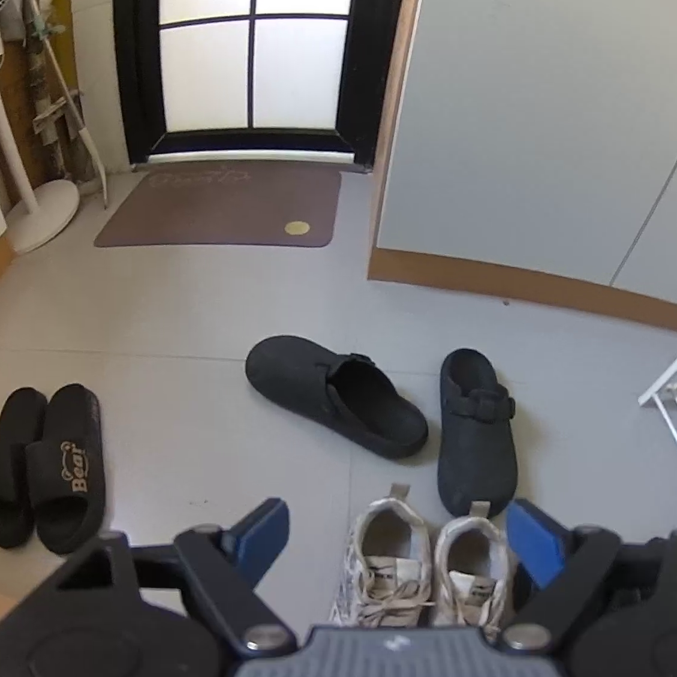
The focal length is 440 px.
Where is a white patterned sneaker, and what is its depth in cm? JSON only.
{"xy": [385, 580], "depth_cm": 45.0}
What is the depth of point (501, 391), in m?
0.665
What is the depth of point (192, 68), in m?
0.828
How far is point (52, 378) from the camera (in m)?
0.616
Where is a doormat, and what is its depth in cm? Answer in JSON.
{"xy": [245, 203], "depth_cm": 96.0}
